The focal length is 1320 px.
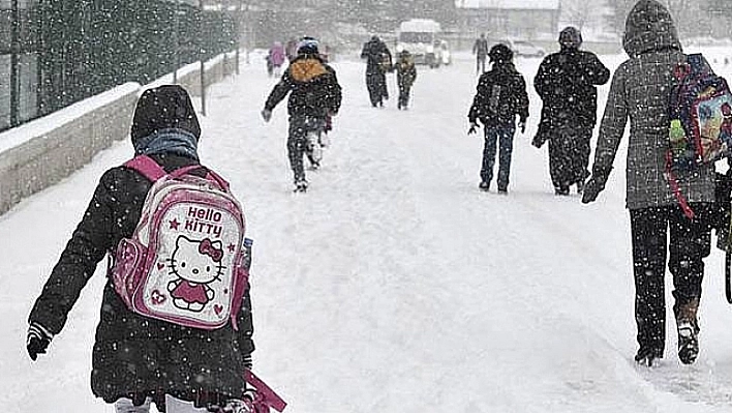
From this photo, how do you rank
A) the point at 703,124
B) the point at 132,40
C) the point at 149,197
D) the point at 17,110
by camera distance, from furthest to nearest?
1. the point at 132,40
2. the point at 17,110
3. the point at 703,124
4. the point at 149,197

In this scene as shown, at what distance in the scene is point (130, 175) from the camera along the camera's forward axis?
13.2 ft

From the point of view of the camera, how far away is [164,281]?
3.92 metres

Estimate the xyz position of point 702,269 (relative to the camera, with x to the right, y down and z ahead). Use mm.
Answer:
(1748, 328, 6879)

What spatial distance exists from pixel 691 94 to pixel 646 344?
1352mm

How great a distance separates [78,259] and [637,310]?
3792mm

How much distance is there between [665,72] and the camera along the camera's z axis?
6777 mm

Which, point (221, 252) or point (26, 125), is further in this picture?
point (26, 125)

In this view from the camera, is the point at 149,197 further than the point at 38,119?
No

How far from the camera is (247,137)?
2039 cm

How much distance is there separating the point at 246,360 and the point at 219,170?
1152cm

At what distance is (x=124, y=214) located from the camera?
402cm

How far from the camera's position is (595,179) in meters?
7.14

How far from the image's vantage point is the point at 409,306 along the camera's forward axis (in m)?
8.55

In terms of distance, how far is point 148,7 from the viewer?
2238cm

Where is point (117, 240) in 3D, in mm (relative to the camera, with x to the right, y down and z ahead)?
(-761, 104, 4051)

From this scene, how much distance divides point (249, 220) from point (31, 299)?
3886mm

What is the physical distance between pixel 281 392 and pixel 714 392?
215 cm

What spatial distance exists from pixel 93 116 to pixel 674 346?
9.05m

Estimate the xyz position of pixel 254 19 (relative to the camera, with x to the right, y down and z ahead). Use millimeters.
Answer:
(-6684, -11254, 79625)

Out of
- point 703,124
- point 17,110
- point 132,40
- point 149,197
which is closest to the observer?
point 149,197

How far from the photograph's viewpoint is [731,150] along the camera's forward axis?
262 inches

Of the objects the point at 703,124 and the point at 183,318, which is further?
the point at 703,124
